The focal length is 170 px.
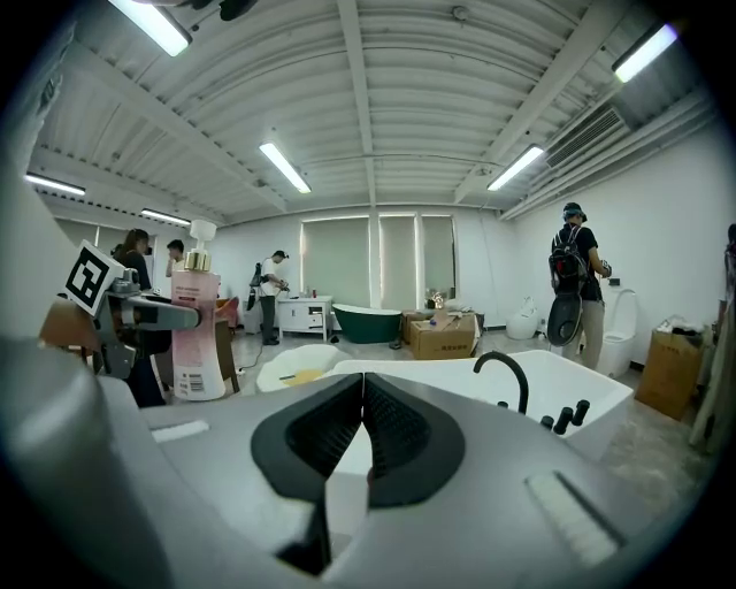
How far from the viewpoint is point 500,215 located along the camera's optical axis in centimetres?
335.8

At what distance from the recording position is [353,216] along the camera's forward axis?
12.288ft

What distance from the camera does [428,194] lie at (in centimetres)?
336.7

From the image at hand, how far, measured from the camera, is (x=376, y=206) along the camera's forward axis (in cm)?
368.2

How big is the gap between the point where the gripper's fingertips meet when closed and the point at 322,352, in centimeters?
193.3

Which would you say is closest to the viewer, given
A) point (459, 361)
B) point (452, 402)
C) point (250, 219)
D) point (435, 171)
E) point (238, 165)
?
point (452, 402)

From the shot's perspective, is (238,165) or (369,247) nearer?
(238,165)

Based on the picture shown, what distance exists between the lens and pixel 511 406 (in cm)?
57.4

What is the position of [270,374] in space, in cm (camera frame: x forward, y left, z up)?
(146.6, 92.3, -84.9)

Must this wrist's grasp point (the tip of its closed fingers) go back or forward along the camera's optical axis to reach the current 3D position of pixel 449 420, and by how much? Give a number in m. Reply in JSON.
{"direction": "back", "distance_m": 0.053}

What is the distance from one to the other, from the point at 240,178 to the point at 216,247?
2779 millimetres

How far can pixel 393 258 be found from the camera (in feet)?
12.121

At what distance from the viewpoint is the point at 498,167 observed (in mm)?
1945

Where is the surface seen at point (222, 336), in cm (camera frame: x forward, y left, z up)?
(131.4, 132.9, -45.7)

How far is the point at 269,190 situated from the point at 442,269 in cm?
391.8

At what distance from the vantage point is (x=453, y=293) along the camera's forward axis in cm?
365.0

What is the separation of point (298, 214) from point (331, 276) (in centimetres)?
167.7

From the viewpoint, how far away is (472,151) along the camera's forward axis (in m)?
1.961

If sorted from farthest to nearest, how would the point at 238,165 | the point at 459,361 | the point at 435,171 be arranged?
1. the point at 435,171
2. the point at 238,165
3. the point at 459,361

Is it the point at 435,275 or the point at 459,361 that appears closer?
the point at 459,361

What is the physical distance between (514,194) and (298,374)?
16.792ft

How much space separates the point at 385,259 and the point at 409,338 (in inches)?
70.47

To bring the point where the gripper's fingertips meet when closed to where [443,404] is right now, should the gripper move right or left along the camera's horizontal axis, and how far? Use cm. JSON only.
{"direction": "right", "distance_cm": 4.2}

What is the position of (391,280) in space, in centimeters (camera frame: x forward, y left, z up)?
(368.8, -55.7, 15.7)

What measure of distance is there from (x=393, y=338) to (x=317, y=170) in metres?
3.193

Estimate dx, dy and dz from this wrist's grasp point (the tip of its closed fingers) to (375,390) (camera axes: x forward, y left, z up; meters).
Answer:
(-0.017, -0.013, -0.005)
